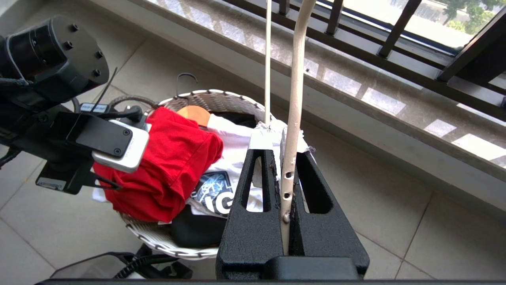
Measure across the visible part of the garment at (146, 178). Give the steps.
Physical size ≈ 21.3 cm
Edge pixels: (114, 208), (202, 130)
Apparent size = sqrt((202 - 114)^2 + (208 - 130)^2) = 118 px
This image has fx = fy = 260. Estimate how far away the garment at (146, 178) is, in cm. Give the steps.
Depth = focal length * physical size / apparent size = 260 * 21.3 / 118 = 46.9 cm
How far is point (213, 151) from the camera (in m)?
0.483
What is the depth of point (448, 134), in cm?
53.8
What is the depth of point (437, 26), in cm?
51.4
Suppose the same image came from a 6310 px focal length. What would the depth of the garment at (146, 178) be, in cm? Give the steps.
Depth = focal length * physical size / apparent size = 6310 * 21.3 / 118 = 1139.0 cm
